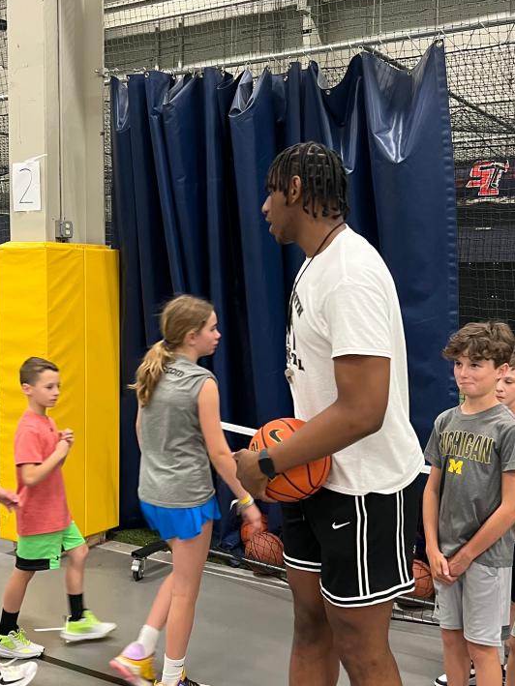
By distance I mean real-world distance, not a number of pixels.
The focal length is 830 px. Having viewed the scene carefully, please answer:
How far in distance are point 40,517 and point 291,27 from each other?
11.5 m

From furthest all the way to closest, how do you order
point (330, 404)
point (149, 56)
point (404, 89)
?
point (149, 56)
point (404, 89)
point (330, 404)

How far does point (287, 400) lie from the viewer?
3.99 metres

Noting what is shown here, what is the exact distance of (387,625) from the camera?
1844mm

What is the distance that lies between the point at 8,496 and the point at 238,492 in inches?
32.0

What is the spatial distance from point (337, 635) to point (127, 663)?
1.14m

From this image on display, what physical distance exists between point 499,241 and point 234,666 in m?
9.71

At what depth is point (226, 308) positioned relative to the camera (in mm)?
4143

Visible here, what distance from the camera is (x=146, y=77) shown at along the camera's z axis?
4253 mm

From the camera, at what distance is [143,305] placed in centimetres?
433

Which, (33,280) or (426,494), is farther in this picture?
(33,280)

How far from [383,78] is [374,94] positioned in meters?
0.09

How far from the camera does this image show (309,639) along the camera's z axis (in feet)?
6.66

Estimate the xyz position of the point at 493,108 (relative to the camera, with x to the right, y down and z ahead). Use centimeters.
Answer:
(288, -288, 1048)

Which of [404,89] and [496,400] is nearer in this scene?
[496,400]

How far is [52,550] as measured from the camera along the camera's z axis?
2.96 meters

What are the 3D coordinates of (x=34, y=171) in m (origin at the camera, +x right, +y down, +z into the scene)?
(-1.10, -0.85, 4.06)

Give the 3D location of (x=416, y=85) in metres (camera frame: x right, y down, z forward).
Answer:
(0.68, -1.11, 3.67)

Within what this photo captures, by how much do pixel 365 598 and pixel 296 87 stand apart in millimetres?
2731

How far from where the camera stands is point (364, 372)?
169 cm

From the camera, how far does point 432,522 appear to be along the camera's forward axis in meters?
2.47

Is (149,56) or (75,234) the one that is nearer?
(75,234)

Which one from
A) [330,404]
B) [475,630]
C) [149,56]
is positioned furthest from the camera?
[149,56]
